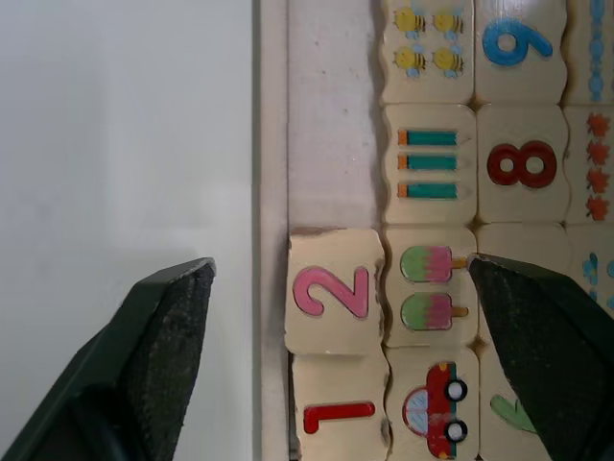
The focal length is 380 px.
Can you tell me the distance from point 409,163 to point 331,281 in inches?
1.65

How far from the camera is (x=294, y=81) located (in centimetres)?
11.4

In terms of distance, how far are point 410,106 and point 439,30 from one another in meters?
0.025

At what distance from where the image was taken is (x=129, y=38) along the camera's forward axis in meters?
0.113

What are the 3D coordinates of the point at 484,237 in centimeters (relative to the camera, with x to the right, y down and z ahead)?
(5.3, 0.2, 11.4)

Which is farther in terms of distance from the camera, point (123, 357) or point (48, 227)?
point (48, 227)

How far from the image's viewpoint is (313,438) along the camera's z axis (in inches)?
4.40

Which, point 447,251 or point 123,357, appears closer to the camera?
point 123,357

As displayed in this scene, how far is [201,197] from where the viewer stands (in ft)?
0.372

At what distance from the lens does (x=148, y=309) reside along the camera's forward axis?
6.7 cm

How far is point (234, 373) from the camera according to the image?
11.3 cm

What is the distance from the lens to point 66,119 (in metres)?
0.112

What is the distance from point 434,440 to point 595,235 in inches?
3.13

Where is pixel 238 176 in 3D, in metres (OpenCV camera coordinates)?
(-0.021, -0.016, 0.113)

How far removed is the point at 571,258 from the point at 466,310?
0.120 ft

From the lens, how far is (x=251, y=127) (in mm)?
113

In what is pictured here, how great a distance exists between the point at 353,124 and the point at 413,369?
7.6 centimetres

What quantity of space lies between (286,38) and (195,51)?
0.091 feet

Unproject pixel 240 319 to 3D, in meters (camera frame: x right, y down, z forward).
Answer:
(-0.020, 0.027, 0.113)

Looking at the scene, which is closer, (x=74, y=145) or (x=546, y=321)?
(x=546, y=321)

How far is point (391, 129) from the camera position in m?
0.113
